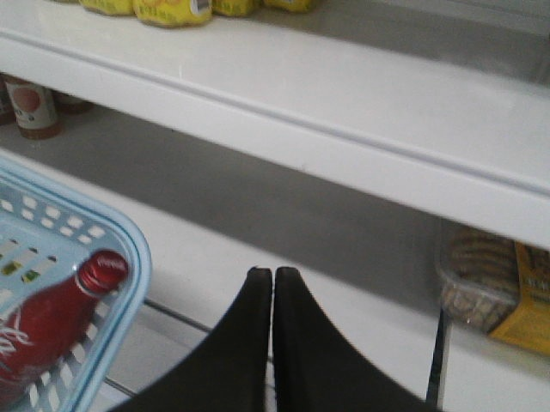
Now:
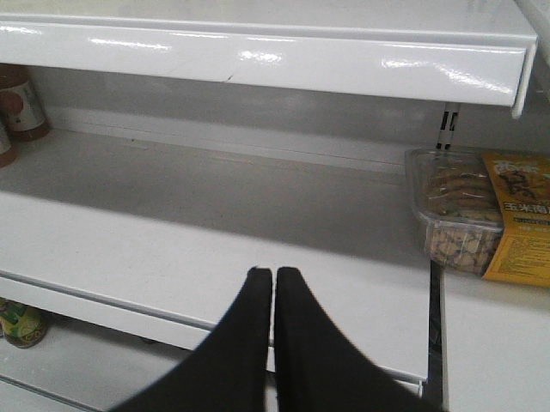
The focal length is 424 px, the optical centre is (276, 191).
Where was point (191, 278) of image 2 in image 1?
[218, 289]
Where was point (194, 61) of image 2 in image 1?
[272, 143]
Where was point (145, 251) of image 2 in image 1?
[178, 253]
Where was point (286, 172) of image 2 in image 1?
[316, 189]
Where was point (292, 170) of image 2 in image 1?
[322, 188]
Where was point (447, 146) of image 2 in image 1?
hidden
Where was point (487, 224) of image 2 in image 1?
[504, 296]
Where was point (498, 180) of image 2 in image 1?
[522, 252]
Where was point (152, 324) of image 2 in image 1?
[178, 328]
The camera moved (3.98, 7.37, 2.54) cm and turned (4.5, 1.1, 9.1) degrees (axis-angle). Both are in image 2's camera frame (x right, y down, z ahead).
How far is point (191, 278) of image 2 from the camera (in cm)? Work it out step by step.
Match in image 1: (218, 289)
Lens distortion: small
Corrected for the turn = (218, 289) rotated by (-4.5, -1.1, -9.1) degrees = (228, 334)
Shift in y = 334 - 278 = 56 px
Pixels from centre = 334 - 191 = 143 px
Depth = (focal length · move down - pixels from centre · move ahead) / shift = (424 · 7.37 - 143 · 2.54) / 56 = (3124.88 - 363.22) / 56 = 2761.66 / 56 = 49.3 cm
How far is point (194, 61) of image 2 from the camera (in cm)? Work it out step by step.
Match in image 1: (272, 143)
Lens distortion: small
Corrected for the turn = (272, 143) rotated by (-4.5, -1.1, -9.1) degrees = (259, 178)
Shift in y = 178 - 61 = 117 px
Pixels from centre = 178 - 191 = -13 px
Depth = (focal length · move down - pixels from centre · move ahead) / shift = (424 · 7.37 - (-13) · 2.54) / 117 = (3124.88 - (-33.02)) / 117 = 3157.9 / 117 = 27.0 cm
